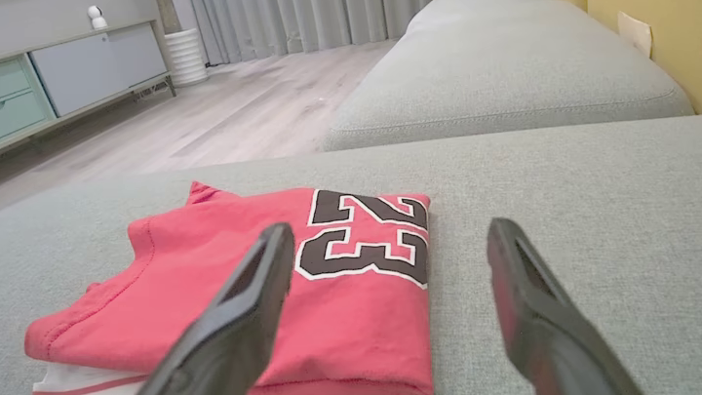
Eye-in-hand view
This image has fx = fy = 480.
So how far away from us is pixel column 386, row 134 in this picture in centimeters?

72.6

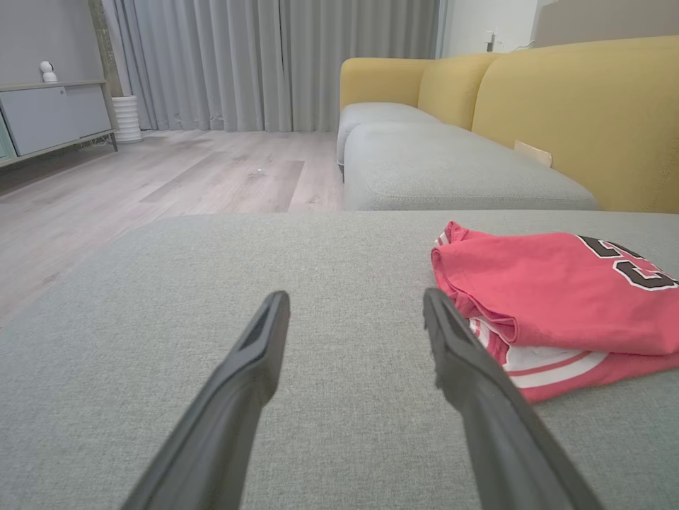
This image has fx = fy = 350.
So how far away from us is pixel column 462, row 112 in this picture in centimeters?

174.7

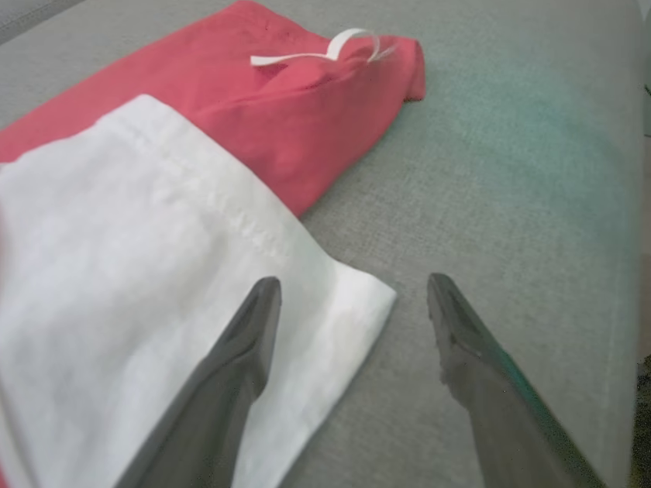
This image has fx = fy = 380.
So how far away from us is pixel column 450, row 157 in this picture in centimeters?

19.2

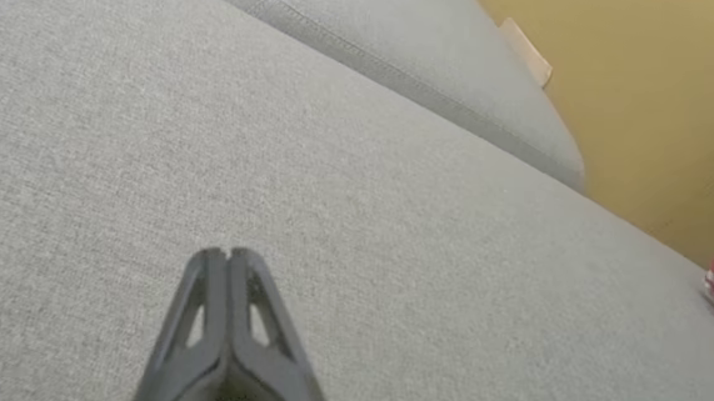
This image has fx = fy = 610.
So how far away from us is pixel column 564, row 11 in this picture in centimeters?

120.2

